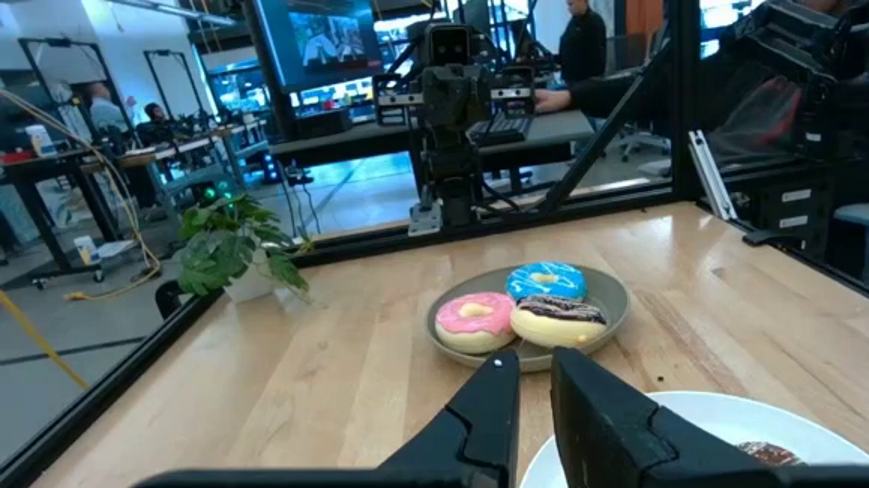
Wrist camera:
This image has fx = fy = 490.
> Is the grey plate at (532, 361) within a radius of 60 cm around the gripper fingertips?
Yes.
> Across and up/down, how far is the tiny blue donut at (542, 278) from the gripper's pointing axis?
Move 4.9 cm right and 12.1 cm down.
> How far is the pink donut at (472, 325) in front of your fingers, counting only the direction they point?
30.5 cm from the fingertips.
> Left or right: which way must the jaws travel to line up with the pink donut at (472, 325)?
Left!
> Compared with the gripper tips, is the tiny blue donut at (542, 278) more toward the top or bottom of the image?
The tiny blue donut at (542, 278) is nearer the top of the image than the gripper tips.
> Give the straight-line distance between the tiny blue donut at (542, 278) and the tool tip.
Something like 40.2 cm.
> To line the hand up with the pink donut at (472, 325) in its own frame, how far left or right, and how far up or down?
You'd move 2.2 cm left and 13.9 cm down.
